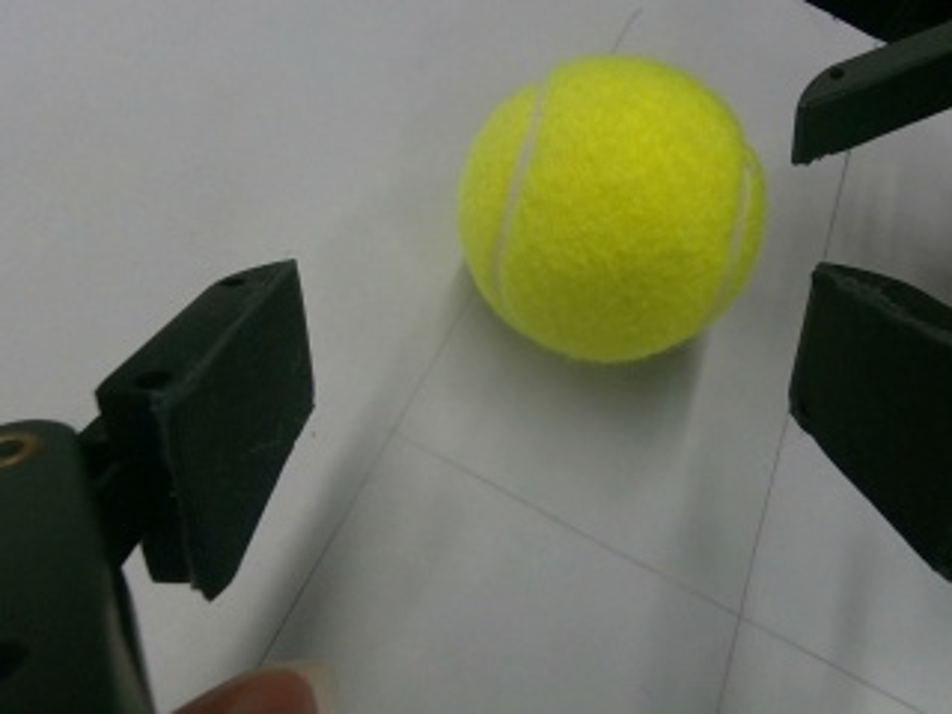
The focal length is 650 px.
The breadth of the ball near (611,209) is about 63 millimeters.
The distance from the camera to the ball near (611,209) is 119 millimeters.
